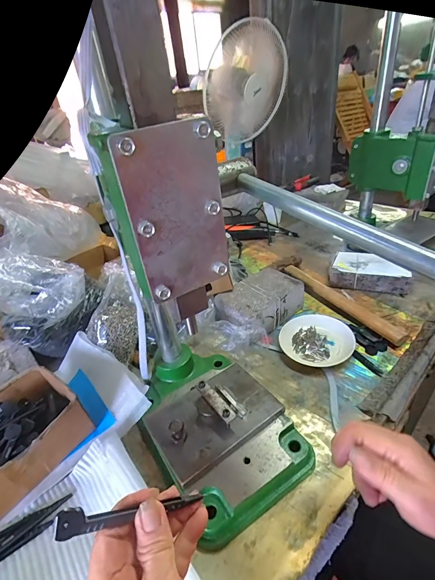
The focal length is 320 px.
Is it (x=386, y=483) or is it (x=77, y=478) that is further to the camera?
(x=77, y=478)

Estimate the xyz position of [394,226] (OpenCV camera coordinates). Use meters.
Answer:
(0.409, -0.147, 0.736)

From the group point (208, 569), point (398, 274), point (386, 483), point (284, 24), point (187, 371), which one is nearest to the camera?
point (386, 483)

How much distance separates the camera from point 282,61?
1.11m

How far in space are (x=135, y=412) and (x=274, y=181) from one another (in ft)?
5.99

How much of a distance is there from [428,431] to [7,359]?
110.2 cm

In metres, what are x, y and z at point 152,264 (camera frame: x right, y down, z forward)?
(-0.050, -0.019, 0.246)

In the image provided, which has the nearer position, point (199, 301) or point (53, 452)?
point (199, 301)

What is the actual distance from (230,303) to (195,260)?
0.31m

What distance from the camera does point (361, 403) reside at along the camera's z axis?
0.44 m

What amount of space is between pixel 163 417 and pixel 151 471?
67 millimetres

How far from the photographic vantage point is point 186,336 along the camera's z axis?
57.1 centimetres

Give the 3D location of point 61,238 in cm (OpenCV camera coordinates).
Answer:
(-36.4, -11.9, 73.9)

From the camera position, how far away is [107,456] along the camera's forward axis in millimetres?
384

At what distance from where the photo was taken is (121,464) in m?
0.37

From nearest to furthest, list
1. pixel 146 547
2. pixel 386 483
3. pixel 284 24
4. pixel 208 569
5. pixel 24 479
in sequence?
pixel 146 547 → pixel 386 483 → pixel 208 569 → pixel 24 479 → pixel 284 24

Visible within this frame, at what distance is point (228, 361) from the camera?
50.5 cm

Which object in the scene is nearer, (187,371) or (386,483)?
(386,483)

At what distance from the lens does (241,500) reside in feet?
1.09

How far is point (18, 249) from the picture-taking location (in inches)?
24.16

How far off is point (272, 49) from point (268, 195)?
1.08 m

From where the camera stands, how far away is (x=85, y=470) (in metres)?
0.39

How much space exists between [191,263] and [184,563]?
215 millimetres
